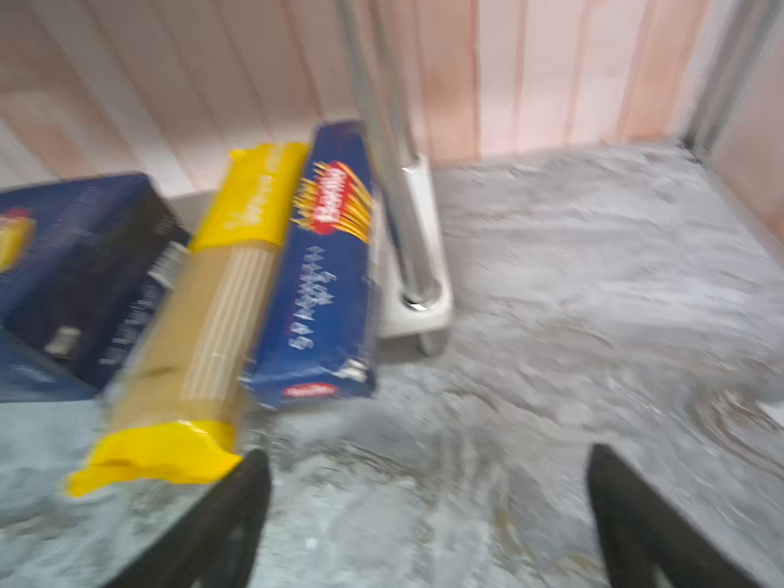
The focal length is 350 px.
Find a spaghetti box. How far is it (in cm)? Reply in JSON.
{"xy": [64, 257], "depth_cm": 22.0}
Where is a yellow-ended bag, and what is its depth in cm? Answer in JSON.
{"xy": [176, 413], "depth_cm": 18.9}
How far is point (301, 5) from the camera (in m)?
0.383
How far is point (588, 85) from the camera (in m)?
0.433
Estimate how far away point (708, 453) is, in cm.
22.2
